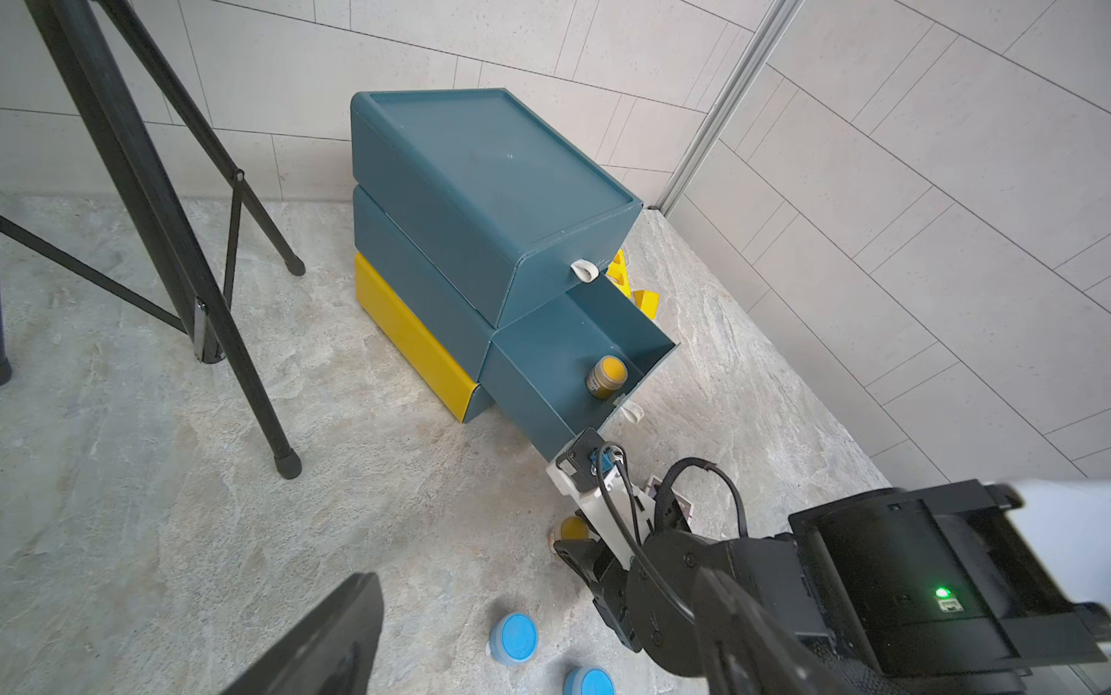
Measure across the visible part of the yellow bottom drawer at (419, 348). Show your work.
Actual size: about 18.3 cm
Edge pixels: (355, 276), (468, 403)
Size in the image = sqrt((468 - 355)^2 + (403 - 276)^2) = 170 px
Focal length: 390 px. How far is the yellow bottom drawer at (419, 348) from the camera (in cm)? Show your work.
Distance from the camera = focal length * actual size / size in the image = 390 * 18.3 / 170 = 42.0 cm
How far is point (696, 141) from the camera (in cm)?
78.8
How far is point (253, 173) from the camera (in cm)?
49.2
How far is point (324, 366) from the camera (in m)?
0.405
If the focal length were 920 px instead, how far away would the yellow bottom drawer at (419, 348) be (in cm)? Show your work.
Distance from the camera = focal length * actual size / size in the image = 920 * 18.3 / 170 = 99.0 cm
